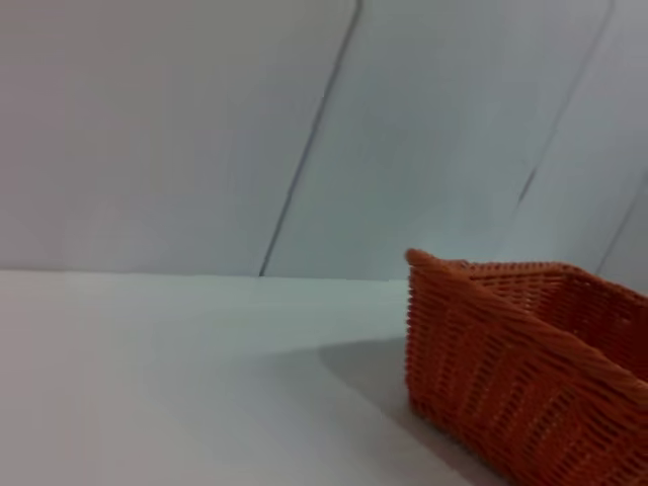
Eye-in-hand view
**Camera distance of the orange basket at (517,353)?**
36.3 centimeters

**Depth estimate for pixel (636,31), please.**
72.8 centimeters

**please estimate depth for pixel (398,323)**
60.8 centimeters

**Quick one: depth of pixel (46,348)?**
37.3 centimeters

